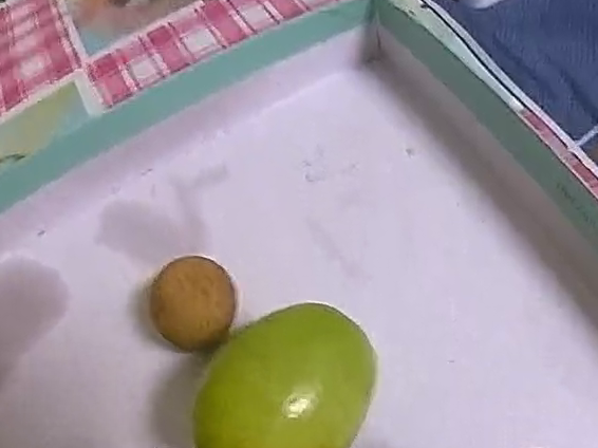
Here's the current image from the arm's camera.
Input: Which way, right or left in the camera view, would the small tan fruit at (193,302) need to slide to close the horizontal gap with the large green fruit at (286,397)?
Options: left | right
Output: right
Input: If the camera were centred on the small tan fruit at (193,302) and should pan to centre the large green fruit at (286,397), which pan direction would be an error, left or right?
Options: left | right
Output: left
